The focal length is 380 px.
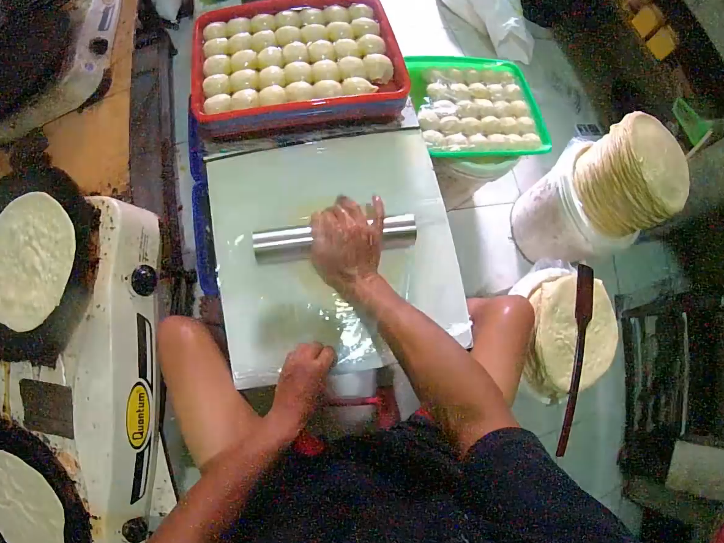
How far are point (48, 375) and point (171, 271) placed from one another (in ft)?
1.694

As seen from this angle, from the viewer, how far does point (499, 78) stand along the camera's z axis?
0.819 m

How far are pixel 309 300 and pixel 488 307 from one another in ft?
1.008

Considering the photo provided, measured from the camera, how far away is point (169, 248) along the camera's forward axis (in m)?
0.936

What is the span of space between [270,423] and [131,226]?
1.219 feet

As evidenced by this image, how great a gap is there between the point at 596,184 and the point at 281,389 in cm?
80.5

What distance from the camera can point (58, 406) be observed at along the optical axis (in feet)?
1.401

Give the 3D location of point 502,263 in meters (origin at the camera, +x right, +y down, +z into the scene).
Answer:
(0.459, -0.028, 1.168)

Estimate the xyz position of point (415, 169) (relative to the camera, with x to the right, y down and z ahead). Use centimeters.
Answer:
(10.0, -18.2, 66.1)

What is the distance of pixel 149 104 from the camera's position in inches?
37.14

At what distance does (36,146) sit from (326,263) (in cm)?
65.1

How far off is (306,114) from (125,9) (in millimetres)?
560

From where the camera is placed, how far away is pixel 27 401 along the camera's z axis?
0.416 m

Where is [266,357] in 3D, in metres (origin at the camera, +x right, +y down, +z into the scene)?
(-0.149, 0.137, 0.572)

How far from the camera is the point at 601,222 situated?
2.502ft

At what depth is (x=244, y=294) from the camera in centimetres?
57.7

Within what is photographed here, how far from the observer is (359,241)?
0.534m

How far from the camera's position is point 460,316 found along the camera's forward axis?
0.601 metres
